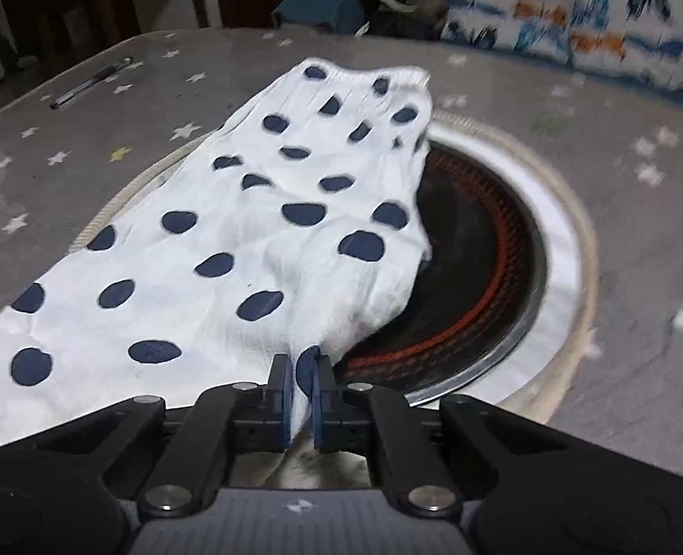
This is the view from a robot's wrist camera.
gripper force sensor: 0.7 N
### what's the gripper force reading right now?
0.7 N

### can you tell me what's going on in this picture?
a black gripper is at the edge of a white cloth with dark blue polka dots, which lies partly over a round black and red item on a star-patterned surface.

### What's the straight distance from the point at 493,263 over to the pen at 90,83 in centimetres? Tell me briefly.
~50.9 cm

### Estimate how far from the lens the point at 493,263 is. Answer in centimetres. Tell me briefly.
The camera is 23.8 cm from the point at 493,263.

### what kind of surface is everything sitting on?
it's a grayish surface with a scattered star pattern.

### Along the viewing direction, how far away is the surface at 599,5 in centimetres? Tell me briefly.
About 124.4 cm from the camera.

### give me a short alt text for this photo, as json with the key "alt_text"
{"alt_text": "a gripper holding white polka dot fabric over a round dark mat on a star-patterned surface"}

